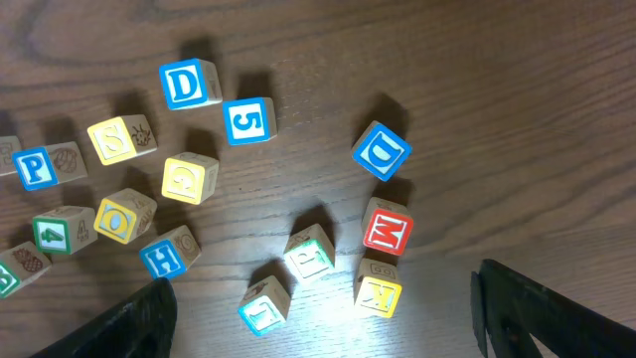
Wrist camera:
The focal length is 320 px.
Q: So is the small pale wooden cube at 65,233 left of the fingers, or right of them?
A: left
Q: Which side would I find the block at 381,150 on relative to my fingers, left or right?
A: right
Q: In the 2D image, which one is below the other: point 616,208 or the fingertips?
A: the fingertips
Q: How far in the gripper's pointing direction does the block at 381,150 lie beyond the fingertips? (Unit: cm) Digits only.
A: 13.7
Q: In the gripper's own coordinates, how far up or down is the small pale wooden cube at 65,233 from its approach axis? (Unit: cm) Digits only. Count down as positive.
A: 7.6
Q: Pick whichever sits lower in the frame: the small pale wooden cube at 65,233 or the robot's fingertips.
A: the robot's fingertips
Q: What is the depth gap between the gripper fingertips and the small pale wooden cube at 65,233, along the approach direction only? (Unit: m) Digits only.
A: 0.141
